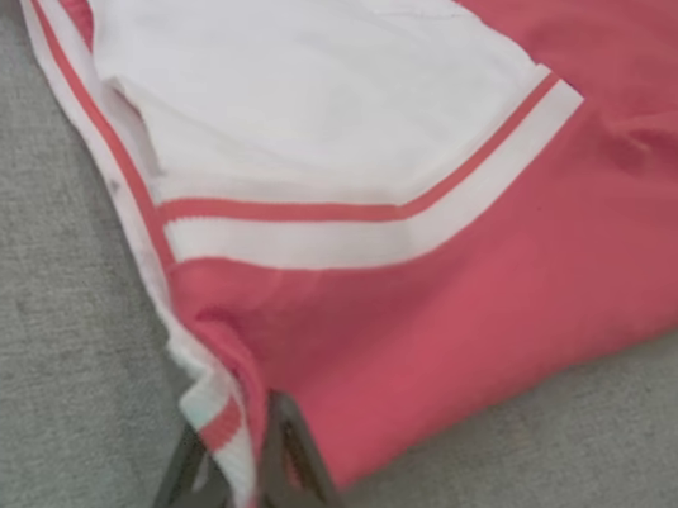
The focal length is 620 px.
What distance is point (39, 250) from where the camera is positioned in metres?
0.118

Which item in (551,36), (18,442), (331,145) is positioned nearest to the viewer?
(18,442)

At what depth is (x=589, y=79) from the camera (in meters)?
0.265

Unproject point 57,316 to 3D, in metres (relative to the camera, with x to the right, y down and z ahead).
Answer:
(-0.053, 0.011, 0.112)

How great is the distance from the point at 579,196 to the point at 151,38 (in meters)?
0.140

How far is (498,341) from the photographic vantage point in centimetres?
16.1

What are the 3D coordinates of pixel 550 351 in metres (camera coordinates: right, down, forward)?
(0.055, 0.026, 0.168)

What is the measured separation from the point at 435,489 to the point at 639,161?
162mm

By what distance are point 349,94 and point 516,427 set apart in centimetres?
10.4

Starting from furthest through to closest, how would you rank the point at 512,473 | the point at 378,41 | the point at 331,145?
1. the point at 378,41
2. the point at 331,145
3. the point at 512,473

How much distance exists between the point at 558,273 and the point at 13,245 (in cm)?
14.4

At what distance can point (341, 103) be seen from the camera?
188 millimetres

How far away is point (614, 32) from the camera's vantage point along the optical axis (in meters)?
0.295

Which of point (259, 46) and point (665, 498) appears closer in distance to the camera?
point (665, 498)

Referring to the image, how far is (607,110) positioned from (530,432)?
149 mm

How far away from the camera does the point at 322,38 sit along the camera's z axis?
20.5cm

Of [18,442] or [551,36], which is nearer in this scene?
[18,442]

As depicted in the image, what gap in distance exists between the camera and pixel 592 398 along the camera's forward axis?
0.550ft

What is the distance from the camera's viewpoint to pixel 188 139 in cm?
15.2

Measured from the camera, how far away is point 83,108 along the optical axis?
14.9 centimetres

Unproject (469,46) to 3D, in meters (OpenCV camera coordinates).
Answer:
(0.043, -0.070, 0.234)

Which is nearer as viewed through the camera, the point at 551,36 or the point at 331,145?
the point at 331,145

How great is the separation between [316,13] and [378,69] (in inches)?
1.17
